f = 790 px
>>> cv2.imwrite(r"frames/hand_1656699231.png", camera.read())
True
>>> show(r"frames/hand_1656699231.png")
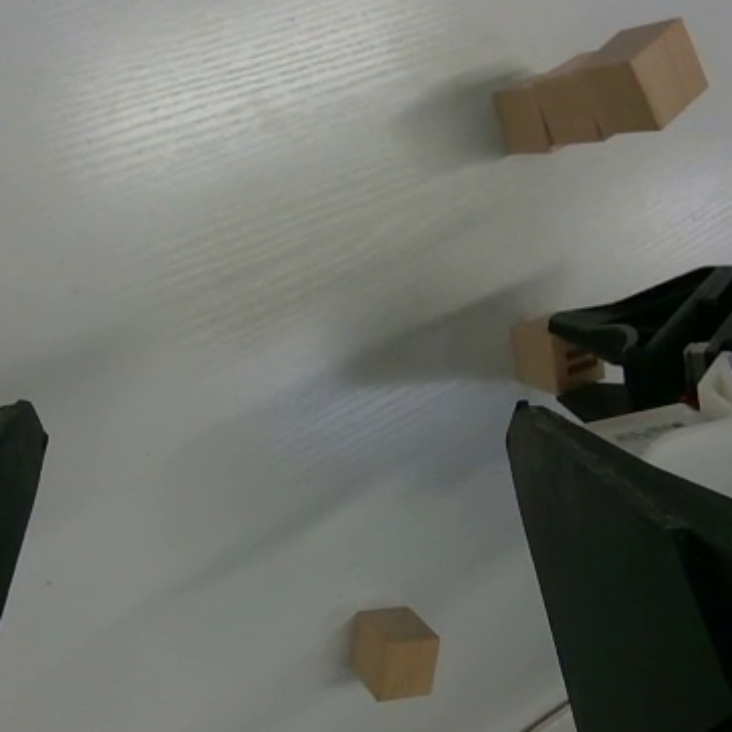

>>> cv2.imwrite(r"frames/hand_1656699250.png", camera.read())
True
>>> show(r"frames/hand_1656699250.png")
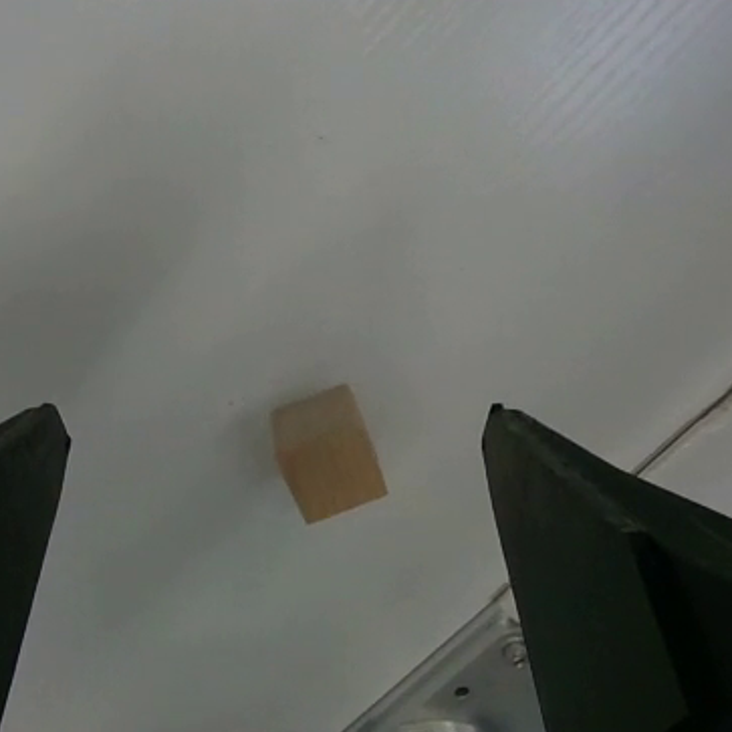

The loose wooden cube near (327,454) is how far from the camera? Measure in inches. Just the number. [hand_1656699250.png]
9.9

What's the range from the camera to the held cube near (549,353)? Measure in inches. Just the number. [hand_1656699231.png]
14.5

